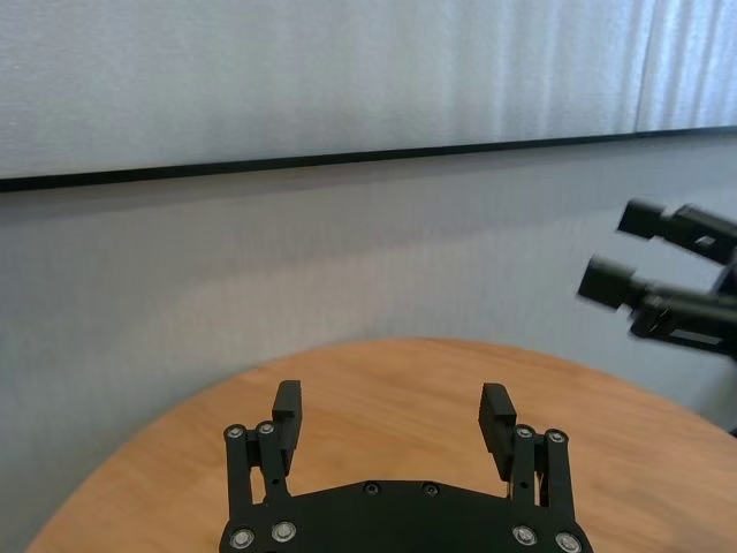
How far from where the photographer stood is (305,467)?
39.6 cm

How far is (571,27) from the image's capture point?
0.623m

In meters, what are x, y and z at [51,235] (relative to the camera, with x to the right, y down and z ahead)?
(-0.295, -0.043, 0.424)

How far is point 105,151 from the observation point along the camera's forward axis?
397 mm

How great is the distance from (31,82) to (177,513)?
0.362 metres

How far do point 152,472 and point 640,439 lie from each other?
44.2 centimetres

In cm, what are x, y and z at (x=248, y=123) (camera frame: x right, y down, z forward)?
(-11.7, -16.0, 45.8)

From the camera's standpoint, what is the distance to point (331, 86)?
49.0 cm

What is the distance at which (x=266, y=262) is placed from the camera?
537 millimetres

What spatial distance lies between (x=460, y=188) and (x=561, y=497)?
563 millimetres

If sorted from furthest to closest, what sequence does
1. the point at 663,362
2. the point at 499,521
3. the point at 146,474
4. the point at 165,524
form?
1. the point at 663,362
2. the point at 146,474
3. the point at 165,524
4. the point at 499,521

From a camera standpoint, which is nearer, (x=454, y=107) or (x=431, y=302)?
(x=454, y=107)

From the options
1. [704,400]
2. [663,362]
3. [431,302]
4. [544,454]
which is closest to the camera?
[544,454]

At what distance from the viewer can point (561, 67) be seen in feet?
2.087

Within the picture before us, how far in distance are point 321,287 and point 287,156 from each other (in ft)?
0.572

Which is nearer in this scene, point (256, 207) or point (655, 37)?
point (256, 207)

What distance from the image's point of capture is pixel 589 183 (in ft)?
2.539

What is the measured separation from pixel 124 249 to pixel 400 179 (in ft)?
1.102

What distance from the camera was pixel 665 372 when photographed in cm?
113.4

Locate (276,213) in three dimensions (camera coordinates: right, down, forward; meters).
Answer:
(-0.100, -0.078, 0.525)

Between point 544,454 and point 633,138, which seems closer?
point 544,454

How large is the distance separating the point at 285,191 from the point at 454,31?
282 mm

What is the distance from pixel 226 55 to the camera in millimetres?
430
